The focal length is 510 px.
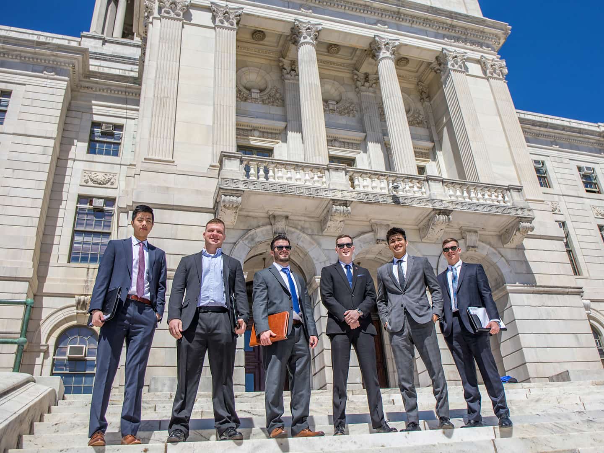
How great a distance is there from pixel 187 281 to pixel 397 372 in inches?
112

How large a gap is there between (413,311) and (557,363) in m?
10.4

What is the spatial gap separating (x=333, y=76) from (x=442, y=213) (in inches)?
381

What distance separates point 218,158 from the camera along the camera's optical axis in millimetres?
15543

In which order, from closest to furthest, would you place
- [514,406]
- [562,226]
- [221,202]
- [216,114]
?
[514,406], [221,202], [216,114], [562,226]

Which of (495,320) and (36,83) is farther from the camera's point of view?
(36,83)

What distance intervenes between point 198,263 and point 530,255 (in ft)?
44.8

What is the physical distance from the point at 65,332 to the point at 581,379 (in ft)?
52.5

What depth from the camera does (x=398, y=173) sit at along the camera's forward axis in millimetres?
15736

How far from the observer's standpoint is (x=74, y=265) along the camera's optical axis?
18.0 meters

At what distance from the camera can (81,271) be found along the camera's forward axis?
58.9 ft

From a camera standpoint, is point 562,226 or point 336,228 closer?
point 336,228

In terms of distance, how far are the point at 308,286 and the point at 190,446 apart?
10024 mm

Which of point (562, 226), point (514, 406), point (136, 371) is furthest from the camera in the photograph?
point (562, 226)

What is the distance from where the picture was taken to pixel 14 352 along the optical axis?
1591 cm

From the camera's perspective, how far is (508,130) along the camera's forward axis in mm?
19492

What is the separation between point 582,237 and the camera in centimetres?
2468

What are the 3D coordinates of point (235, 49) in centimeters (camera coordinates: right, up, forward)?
(-234, 624, 1800)

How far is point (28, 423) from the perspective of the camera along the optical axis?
5826mm

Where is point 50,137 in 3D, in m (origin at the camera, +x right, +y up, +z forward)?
(-9.41, 3.35, 19.41)

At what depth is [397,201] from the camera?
1500 cm

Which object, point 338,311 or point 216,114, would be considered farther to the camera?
point 216,114

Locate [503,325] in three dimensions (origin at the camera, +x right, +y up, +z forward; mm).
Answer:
(2913, -1438, 7230)
